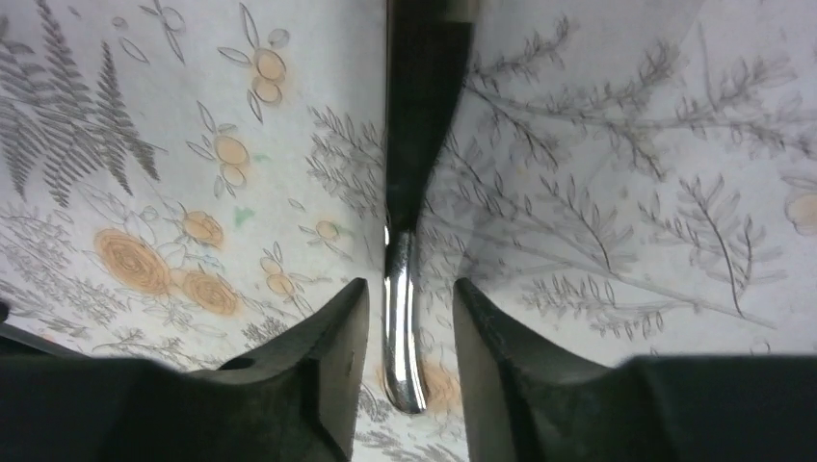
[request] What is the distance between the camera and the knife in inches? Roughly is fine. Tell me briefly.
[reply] 4 in.
